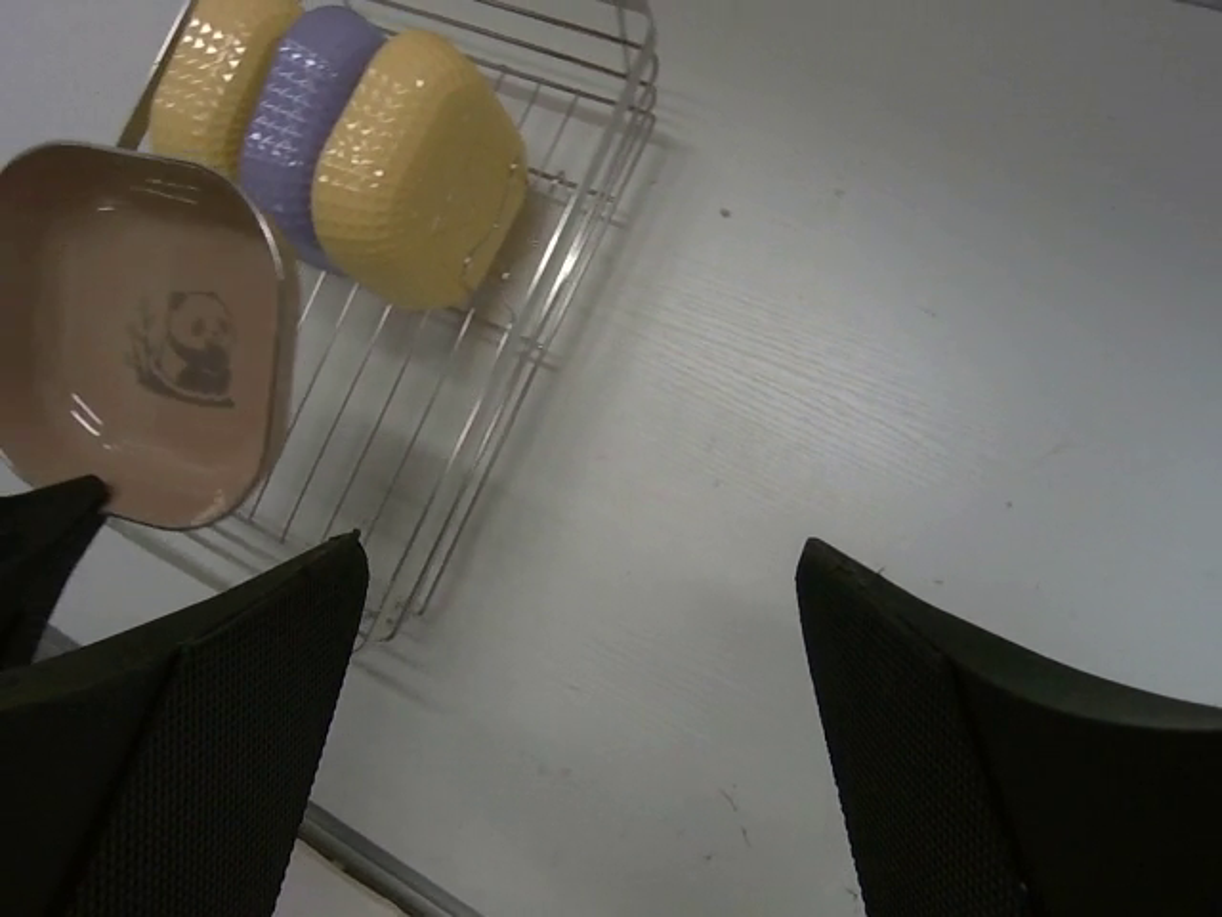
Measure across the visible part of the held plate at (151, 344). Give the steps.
Actual span ≈ 14.5 cm
Opposite edges: (149, 155), (149, 524)
Apparent span = 524 − 155 = 369 px
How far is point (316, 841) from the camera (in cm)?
50.8
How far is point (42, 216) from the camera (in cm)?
30.6
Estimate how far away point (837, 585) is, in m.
0.122
